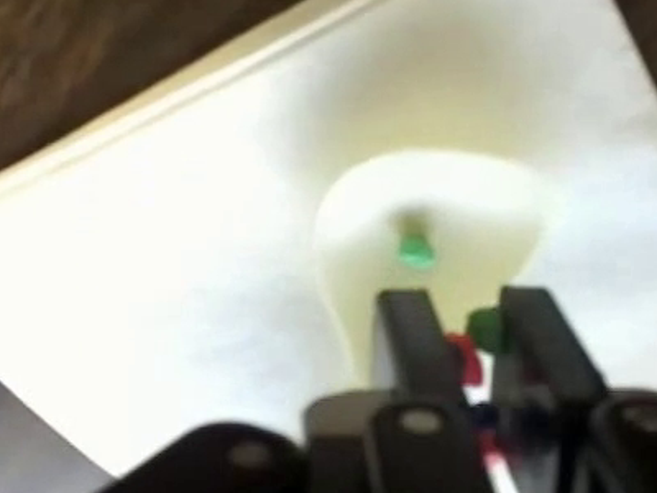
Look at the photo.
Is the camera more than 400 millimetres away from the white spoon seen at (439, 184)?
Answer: No.
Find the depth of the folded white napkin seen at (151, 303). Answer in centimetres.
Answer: About 21.1 centimetres.
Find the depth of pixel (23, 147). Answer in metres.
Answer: About 0.187 metres.
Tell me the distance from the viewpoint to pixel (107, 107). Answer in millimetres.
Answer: About 183 millimetres.
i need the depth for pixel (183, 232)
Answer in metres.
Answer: About 0.200 metres.
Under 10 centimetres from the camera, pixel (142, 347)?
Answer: No.
